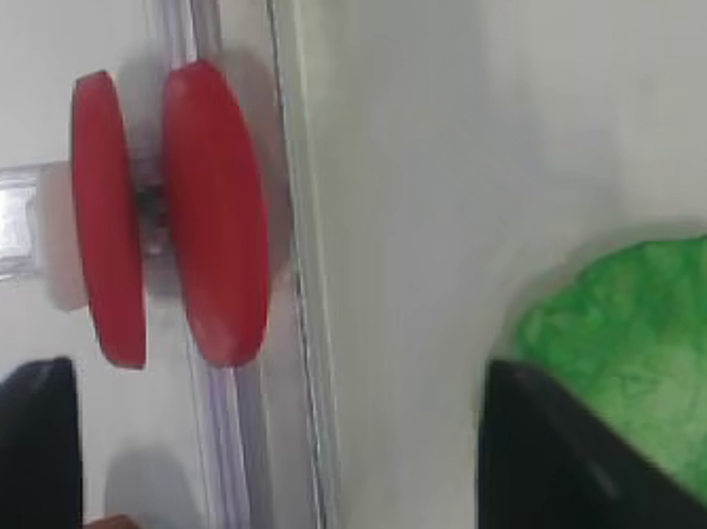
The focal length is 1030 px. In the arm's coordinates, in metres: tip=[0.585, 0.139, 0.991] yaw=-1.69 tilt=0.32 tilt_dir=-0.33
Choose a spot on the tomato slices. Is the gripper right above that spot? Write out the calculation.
Tomato slices: pixel (178, 219)
Where the gripper would land: (238, 248)
Gap right in the picture ~ -0.015 m
Gap up in the picture ~ 0.002 m
Picture right, in the arm's axes = (cos(yaw), sin(yaw)) = (cos(-1.69), sin(-1.69)) = (-0.119, -0.993)
Picture up, in the arm's axes = (-sin(yaw), cos(yaw)) = (0.993, -0.119)
Move = gap right * picture right + gap up * picture up = -0.015 * (-0.119, -0.993) + 0.002 * (0.993, -0.119) = (0.004, 0.015) m
New position = tip + move = (0.585, 0.139) + (0.004, 0.015) = (0.589, 0.154) m
Distance to move = sqrt(0.004**2 + 0.015**2) = 0.016 m
Lined up (within 0.02 m)? 0.016 < 0.02, so yes
